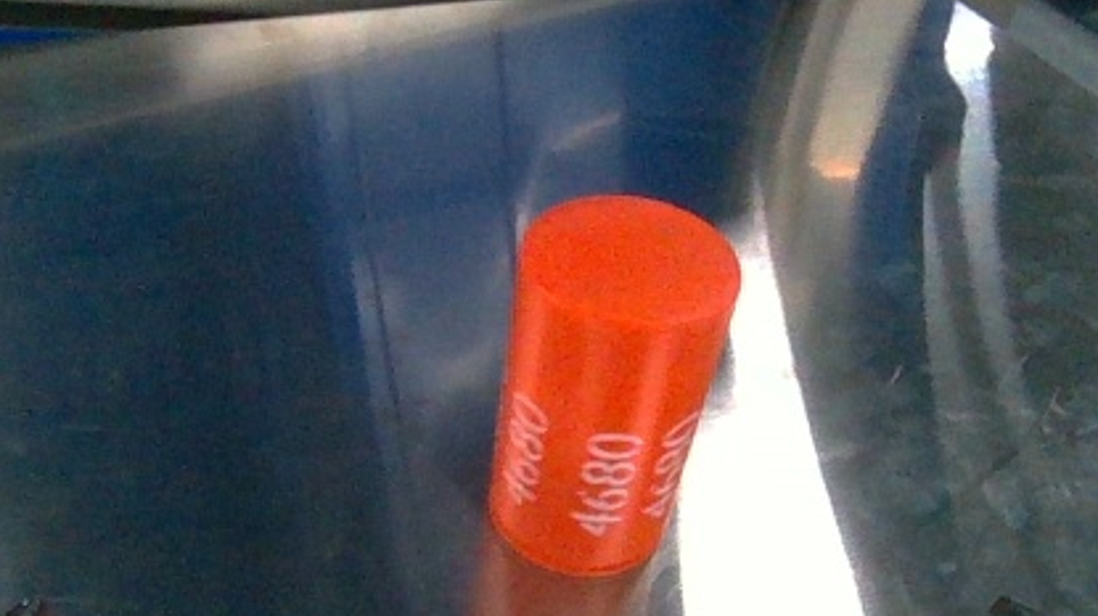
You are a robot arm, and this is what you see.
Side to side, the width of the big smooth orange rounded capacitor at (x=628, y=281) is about 4 cm.
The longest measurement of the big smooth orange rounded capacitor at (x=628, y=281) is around 10 cm.
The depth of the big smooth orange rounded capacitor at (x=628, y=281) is 23 cm.
